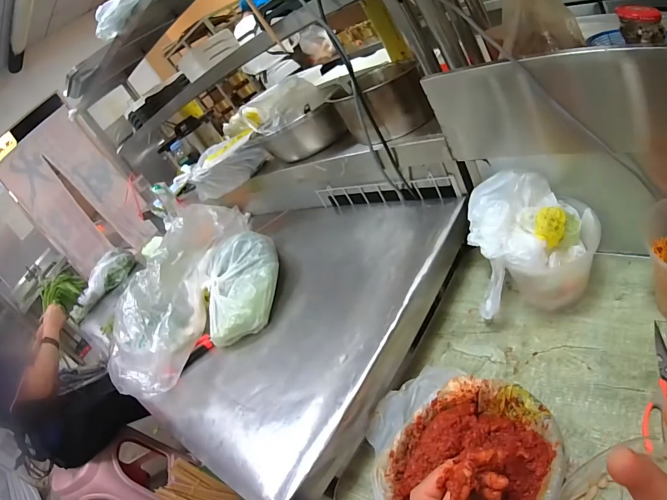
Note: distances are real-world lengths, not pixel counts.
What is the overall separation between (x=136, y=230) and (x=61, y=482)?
9.854ft

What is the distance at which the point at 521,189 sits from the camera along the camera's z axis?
1.768 feet

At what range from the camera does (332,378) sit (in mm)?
499

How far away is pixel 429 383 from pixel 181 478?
0.844 m

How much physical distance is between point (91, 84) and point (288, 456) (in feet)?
4.855

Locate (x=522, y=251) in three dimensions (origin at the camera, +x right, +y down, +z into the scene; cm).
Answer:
(25.4, -0.4, 48.1)

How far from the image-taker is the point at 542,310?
54.1cm

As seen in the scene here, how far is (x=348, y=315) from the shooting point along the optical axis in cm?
59.8

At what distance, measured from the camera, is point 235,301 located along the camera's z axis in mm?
673

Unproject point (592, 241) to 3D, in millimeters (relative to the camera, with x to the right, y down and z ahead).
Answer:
(377, -24, 477)

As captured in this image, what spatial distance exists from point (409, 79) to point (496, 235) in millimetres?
343

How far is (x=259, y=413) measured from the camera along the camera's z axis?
504mm

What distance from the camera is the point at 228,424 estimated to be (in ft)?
1.702

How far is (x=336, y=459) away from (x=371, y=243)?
39.7 cm

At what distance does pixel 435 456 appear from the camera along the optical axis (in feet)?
1.295

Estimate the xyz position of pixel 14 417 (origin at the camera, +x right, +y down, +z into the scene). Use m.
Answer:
(-1.011, 0.493, 0.832)

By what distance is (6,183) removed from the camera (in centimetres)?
269.3
